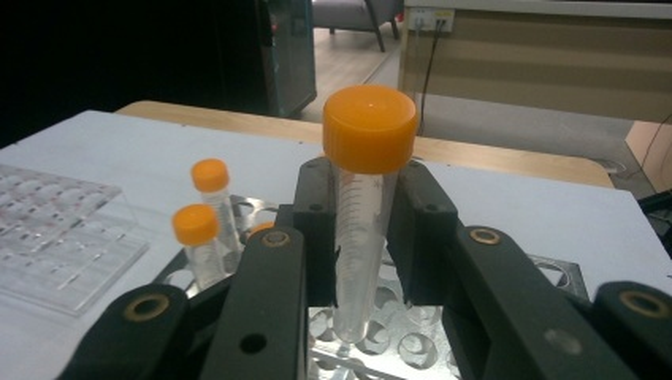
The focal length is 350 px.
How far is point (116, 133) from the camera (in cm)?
51.8
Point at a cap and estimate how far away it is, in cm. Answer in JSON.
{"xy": [194, 219], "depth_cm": 16.6}
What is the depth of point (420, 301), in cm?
8.4
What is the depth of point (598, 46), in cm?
121.2
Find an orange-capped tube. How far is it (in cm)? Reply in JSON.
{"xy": [370, 122], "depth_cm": 6.7}
